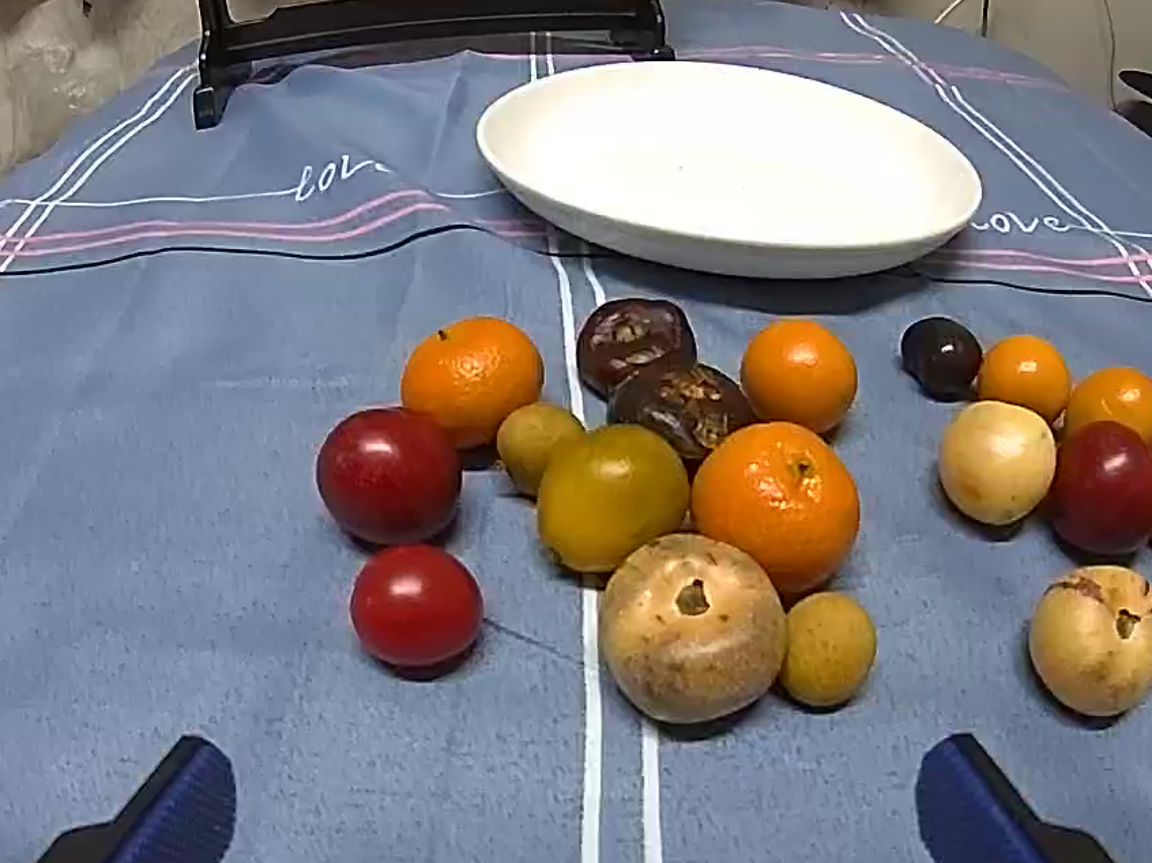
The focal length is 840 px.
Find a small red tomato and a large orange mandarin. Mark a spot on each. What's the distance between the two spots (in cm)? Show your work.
Small red tomato: at (418, 605), depth ≈ 19.5 cm
Large orange mandarin: at (774, 489), depth ≈ 20.6 cm
Gap in the image plane ≈ 9.1 cm
Depth gap = 20.6 - 19.5 = 1.1 cm
Distance = sqrt(gap in the image plane^2 + depth gap^2) = sqrt(9.1^2 + 1.1^2) = 9.2 cm
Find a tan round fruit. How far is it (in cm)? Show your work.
Position in the image: (691, 617)
Edge pixels: (645, 546), (736, 709)
Span in the image = sqrt((736 - 645)^2 + (709 - 546)^2) = 187 px
True span ≈ 4.5 cm
Distance from the camera = focal length * true span / span in the image = 840 * 4.5 / 187 = 20.2 cm
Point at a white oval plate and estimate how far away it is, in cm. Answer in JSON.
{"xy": [727, 169], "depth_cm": 42.2}
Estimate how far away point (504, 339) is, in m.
0.254
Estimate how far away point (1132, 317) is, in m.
0.336
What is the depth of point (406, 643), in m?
0.196
